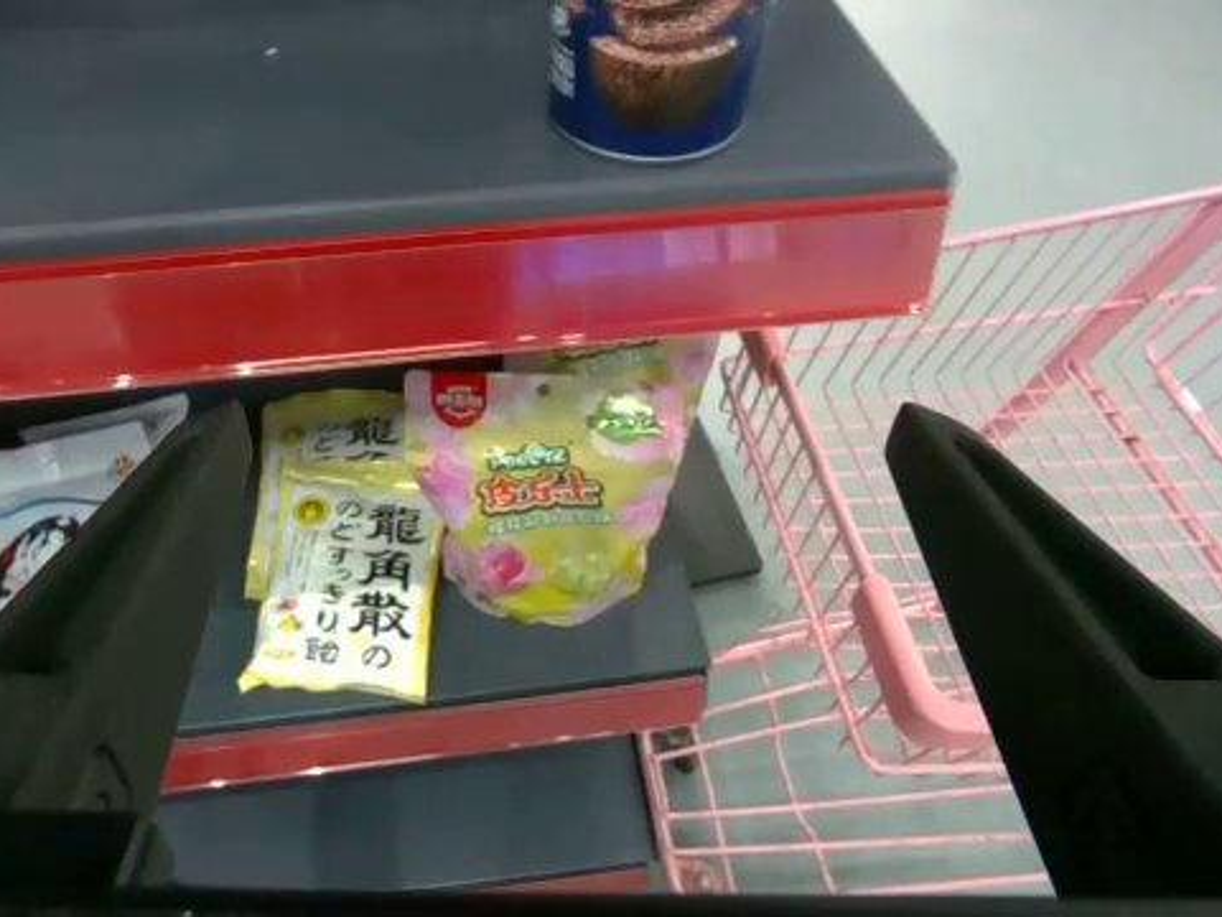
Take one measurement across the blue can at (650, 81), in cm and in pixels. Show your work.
Physical size ≈ 6.0 cm
Opposite edges: (551, 81), (752, 81)
Size in pixels = 752 − 551 = 201 px
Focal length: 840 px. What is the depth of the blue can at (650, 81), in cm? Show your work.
Distance = focal length × physical size ÷ size in pixels = 840 × 6.0 ÷ 201 = 25.1 cm
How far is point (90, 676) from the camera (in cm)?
8.0
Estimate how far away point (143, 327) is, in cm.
24.8
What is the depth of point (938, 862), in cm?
99.3
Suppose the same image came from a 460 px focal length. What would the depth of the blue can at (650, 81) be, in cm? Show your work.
Distance = focal length × physical size ÷ size in pixels = 460 × 6.0 ÷ 201 = 13.7 cm
